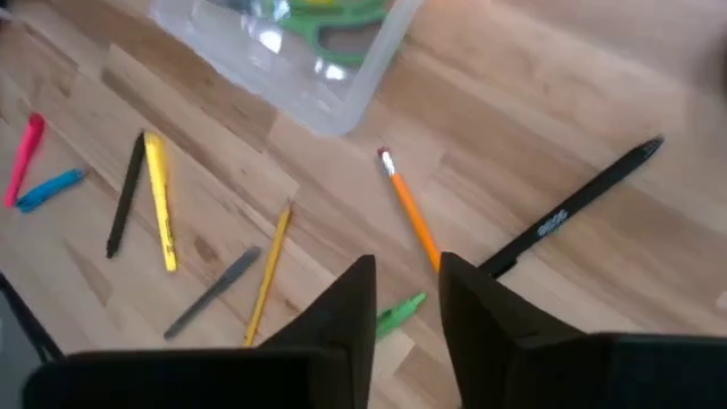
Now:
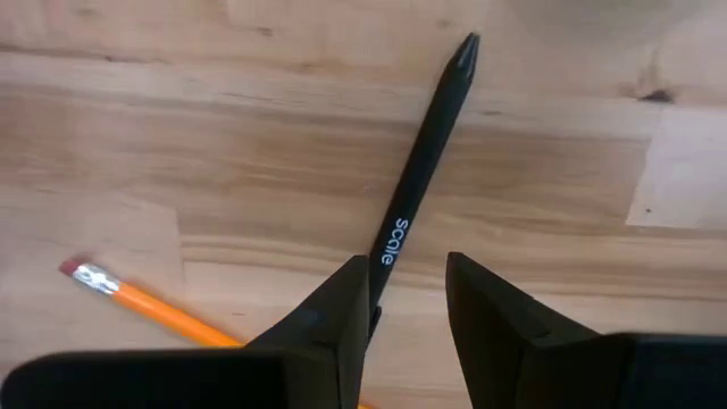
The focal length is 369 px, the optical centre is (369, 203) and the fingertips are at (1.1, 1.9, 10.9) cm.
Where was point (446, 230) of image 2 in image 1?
[584, 238]
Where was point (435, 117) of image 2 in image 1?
[613, 170]
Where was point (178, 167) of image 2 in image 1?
[461, 131]
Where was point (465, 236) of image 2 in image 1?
[594, 248]
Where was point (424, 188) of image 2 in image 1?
[582, 206]
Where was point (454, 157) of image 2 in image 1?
[612, 199]
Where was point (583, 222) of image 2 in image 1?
[675, 281]
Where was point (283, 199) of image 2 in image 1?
[500, 171]
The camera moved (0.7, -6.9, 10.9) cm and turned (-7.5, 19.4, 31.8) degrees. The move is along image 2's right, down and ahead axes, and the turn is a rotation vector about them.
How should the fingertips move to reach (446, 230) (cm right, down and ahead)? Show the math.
Same point in image 1: (584, 238)
Lens distortion: small
Without the rotation = (584, 238) rotated by (7.5, -19.4, -31.8) degrees = (422, 116)
Shift in y = 116 - 230 = -114 px
Pixels from centre = 116 - 203 = -87 px
Depth = (focal length × move down - pixels from centre × move ahead) / shift = (369 × (-6.9) - (-87) × 10.9) / (-114) = (-2546.1 - (-948.3)) / (-114) = -1597.8 / (-114) = 14.0 cm
Right of the camera = (x - centre x) × depth / focal length = (446 - 369) × 14.0 / 369 = 2.9 cm
Down from the camera = (y - centre y) × depth / focal length = (230 - 203) × 14.0 / 369 = 1.0 cm
From the fingertips = (right, down, depth) - fingertips = (2.9, 1.0, 14.0) - (1.1, 1.9, 10.9) = (1.8, -0.9, 3.1) cm
Would closing now pinch that exact spot? no
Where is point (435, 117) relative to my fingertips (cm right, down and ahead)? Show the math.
Same point in image 1: (613, 170)
Lens distortion: small
Without the rotation = (613, 170) rotated by (7.5, -19.4, -31.8) degrees = (414, 49)
Shift in y = 49 - 117 = -68 px
Pixels from centre = 49 - 203 = -154 px
Depth = (focal length × move down - pixels from centre × move ahead) / shift = (369 × (-6.9) - (-154) × 10.9) / (-68) = (-2546.1 - (-1678.6)) / (-68) = -867.5 / (-68) = 12.8 cm
Right of the camera = (x - centre x) × depth / focal length = (435 - 369) × 12.8 / 369 = 2.3 cm
Down from the camera = (y - centre y) × depth / focal length = (117 - 203) × 12.8 / 369 = -3.0 cm
From the fingertips = (right, down, depth) - fingertips = (2.3, -3.0, 12.8) - (1.1, 1.9, 10.9) = (1.2, -4.9, 1.9) cm
Would closing now pinch that exact spot? no
